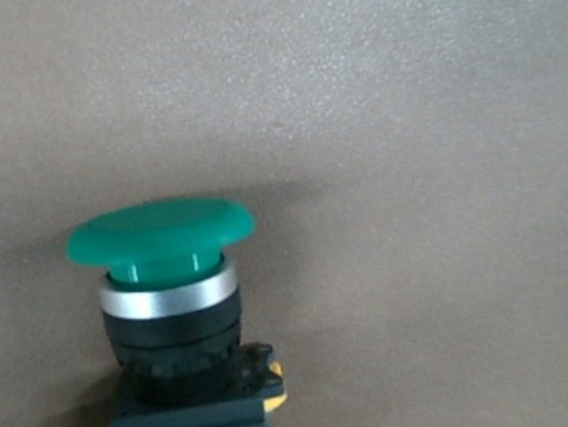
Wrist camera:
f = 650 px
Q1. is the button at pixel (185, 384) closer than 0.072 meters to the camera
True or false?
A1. false

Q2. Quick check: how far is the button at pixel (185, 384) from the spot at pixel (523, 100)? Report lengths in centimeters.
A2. ~10.3 centimeters

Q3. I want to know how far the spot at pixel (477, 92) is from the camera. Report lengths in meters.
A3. ~0.156 meters

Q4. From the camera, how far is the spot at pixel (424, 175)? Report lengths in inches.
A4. ~6.2 inches

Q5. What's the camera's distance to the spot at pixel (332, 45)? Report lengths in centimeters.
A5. ~15.0 centimeters

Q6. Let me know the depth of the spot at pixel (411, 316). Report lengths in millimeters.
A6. ~162 millimeters

